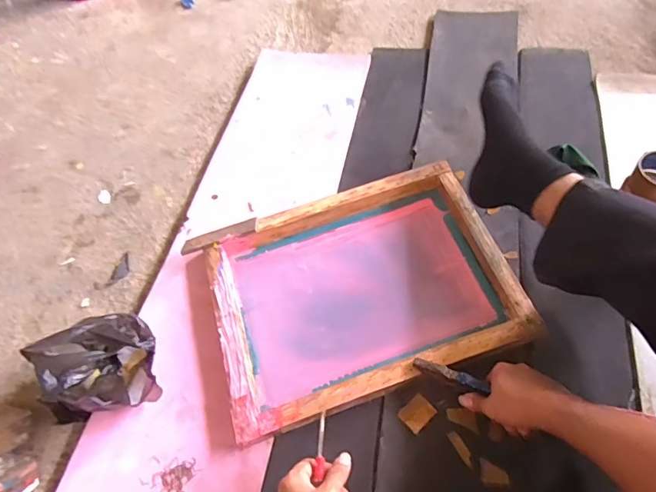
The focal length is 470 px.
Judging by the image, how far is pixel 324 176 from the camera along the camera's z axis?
918 mm

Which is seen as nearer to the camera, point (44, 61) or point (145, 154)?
point (145, 154)

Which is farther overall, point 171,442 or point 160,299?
point 160,299

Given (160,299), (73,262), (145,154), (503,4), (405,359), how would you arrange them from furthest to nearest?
1. (503,4)
2. (145,154)
3. (73,262)
4. (160,299)
5. (405,359)

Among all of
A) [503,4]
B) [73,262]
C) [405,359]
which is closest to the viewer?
[405,359]

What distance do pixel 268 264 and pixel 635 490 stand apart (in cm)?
59.0

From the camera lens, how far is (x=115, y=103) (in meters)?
1.132

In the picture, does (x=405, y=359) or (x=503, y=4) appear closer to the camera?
(x=405, y=359)

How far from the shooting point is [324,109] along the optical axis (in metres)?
1.016

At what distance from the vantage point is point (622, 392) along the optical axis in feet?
2.038

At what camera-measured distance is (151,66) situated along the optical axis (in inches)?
47.31

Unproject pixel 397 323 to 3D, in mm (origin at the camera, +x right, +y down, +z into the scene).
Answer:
(110, 121, 730)

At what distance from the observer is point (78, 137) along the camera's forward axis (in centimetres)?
107.1

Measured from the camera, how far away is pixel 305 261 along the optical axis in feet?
2.650

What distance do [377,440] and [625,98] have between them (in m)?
0.838

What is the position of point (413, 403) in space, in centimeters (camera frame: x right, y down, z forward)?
(12.2, 22.4, 65.9)

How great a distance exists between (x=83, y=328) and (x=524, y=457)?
1.987 feet

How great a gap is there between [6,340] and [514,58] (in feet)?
3.686

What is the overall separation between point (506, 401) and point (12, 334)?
77.8 centimetres

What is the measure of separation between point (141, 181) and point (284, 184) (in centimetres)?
29.7

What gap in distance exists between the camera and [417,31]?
1137mm

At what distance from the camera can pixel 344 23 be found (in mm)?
1214

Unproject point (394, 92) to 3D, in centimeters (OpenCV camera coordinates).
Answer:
(14.5, -33.3, 101.6)
